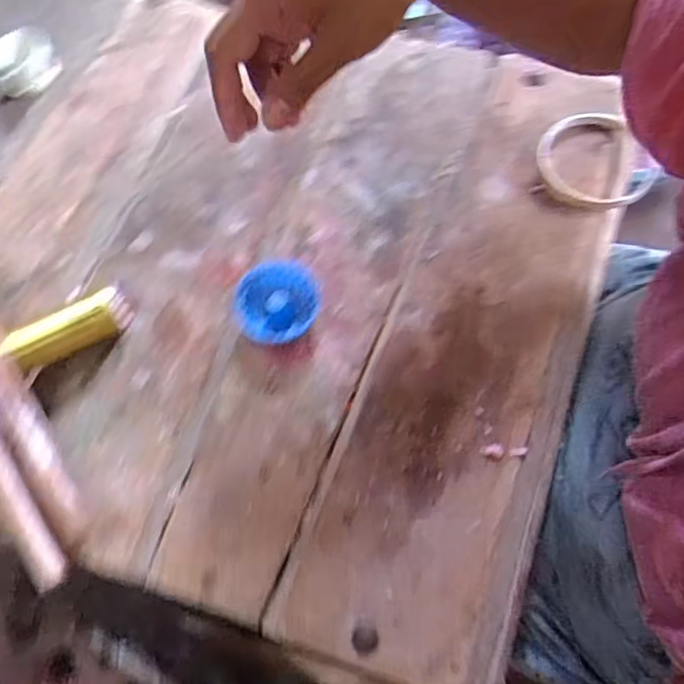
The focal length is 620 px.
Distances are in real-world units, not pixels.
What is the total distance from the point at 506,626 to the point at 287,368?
225mm

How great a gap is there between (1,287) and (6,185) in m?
0.102

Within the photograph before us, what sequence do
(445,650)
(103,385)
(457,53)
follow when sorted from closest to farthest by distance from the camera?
(445,650)
(103,385)
(457,53)

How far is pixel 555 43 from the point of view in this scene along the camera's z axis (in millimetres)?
419

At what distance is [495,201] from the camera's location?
19.90 inches

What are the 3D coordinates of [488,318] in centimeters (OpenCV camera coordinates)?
(11.0, -1.8, 46.5)

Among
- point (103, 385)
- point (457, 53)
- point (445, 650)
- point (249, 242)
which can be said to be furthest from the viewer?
point (457, 53)

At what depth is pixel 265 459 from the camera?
1.409 feet

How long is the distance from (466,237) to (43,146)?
37.1 centimetres

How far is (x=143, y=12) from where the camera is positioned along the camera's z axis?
0.602m

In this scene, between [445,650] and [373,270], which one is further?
[373,270]

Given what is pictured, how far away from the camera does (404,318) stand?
46.6 cm

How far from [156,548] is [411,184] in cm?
34.0

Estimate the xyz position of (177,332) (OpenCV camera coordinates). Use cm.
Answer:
(-12.3, -0.7, 46.6)

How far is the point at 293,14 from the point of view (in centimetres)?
31.5

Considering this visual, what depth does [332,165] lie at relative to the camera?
1.746ft

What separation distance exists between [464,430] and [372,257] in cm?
15.4

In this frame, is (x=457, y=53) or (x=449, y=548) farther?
(x=457, y=53)

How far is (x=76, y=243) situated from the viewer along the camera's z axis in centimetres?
50.6

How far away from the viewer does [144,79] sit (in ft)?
1.865

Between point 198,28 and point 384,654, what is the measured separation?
55.2cm

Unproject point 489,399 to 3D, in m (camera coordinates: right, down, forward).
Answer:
(0.104, 0.041, 0.439)

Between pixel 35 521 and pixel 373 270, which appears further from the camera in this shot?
pixel 373 270
